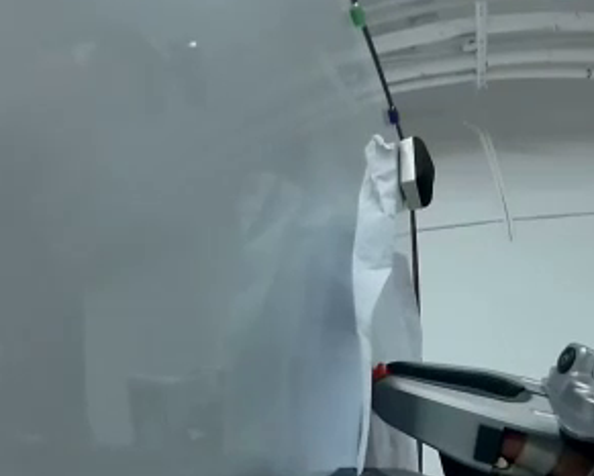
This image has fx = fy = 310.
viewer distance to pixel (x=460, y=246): 118.4 cm
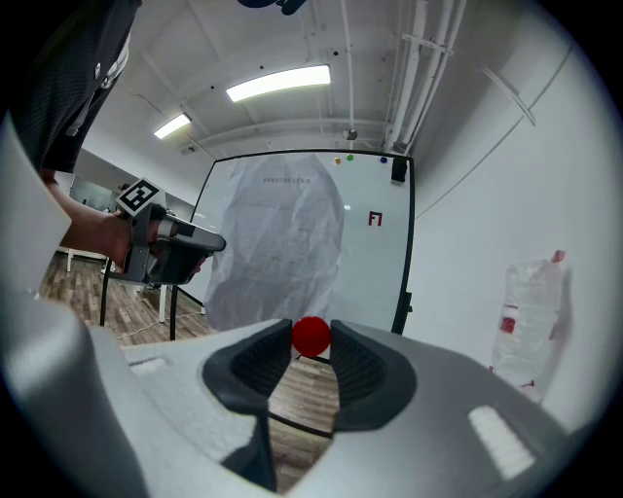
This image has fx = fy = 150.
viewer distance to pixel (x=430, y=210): 152.9 cm
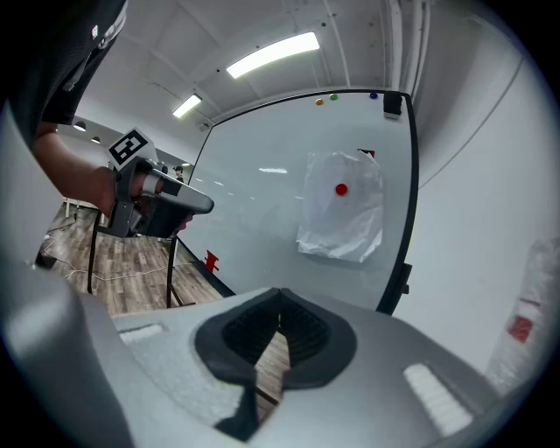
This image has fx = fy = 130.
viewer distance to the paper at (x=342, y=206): 32.6 cm
